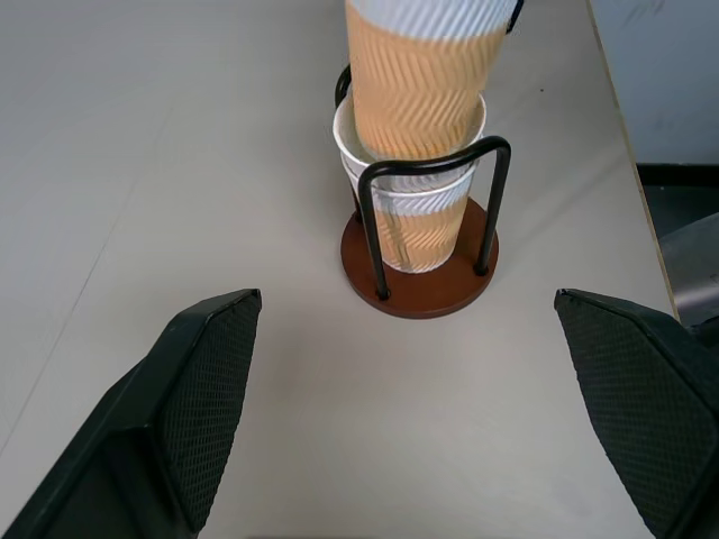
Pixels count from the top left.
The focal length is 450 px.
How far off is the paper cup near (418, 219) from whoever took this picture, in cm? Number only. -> 22.5
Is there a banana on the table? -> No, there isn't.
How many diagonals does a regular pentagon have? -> A regular pentagon has five diagonals.
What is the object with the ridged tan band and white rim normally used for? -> Holding drinks
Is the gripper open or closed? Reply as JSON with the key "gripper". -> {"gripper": "open"}
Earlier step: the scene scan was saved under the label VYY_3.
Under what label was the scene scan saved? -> VYY_3
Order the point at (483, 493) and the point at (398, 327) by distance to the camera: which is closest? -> point at (483, 493)
